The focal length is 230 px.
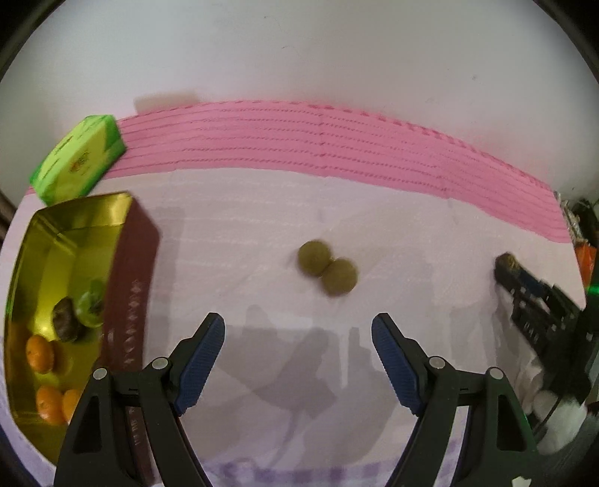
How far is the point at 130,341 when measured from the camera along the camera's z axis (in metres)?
0.115

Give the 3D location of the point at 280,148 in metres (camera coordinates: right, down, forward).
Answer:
(-0.019, -0.113, 0.227)

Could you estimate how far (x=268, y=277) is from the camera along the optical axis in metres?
0.167

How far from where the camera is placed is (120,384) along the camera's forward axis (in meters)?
0.057

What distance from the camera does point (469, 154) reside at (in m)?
0.273

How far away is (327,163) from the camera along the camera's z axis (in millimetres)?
222

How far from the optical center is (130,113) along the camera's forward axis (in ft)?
0.837

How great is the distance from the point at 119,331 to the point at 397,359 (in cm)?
15.1

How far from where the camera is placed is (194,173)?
20.5cm

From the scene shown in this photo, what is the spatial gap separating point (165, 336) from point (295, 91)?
0.321 m

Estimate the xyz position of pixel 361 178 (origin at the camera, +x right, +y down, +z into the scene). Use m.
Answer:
(0.064, -0.077, 0.219)

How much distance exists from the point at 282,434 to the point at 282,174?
215 millimetres

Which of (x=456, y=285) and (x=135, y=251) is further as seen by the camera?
(x=456, y=285)

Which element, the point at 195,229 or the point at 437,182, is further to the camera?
the point at 437,182

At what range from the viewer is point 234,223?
0.602ft

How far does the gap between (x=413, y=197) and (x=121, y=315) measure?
0.272 meters

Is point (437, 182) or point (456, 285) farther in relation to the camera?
point (437, 182)

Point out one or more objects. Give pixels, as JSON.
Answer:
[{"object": "gold-lined tin", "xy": [90, 229]}, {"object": "dark fruit", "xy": [67, 320]}, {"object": "bright green box", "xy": [81, 159]}]
